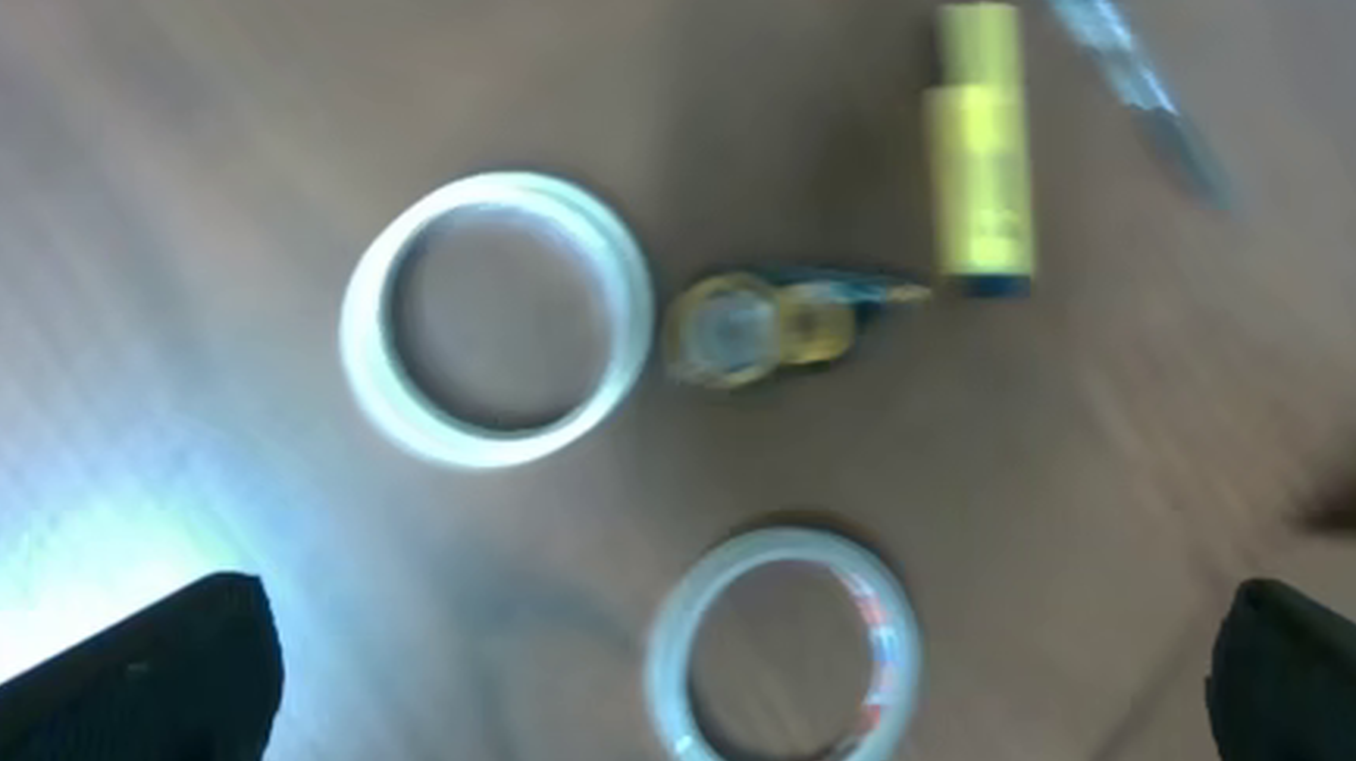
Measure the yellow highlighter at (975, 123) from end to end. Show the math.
Actual span ≈ 11.6 cm
Edges: (966, 4), (989, 294)
Span in the image = √((989 - 966)² + (294 - 4)²) = 291 px
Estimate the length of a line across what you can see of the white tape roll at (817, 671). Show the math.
Actual span ≈ 9.8 cm
Edges: (646, 671), (919, 671)
Span in the image = 919 - 646 = 273 px
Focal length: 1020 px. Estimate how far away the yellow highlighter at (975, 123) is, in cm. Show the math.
Depth = focal length × actual span / span in the image = 1020 × 11.6 / 291 = 40.7 cm
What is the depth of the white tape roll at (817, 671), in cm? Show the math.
Depth = focal length × actual span / span in the image = 1020 × 9.8 / 273 = 36.6 cm
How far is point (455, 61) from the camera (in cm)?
35.7
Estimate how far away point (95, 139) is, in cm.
32.2
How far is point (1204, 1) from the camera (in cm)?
45.2
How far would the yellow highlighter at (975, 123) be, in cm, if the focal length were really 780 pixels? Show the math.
Depth = focal length × actual span / span in the image = 780 × 11.6 / 291 = 31.1 cm
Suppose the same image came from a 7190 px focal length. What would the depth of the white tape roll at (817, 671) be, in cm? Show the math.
Depth = focal length × actual span / span in the image = 7190 × 9.8 / 273 = 258.1 cm
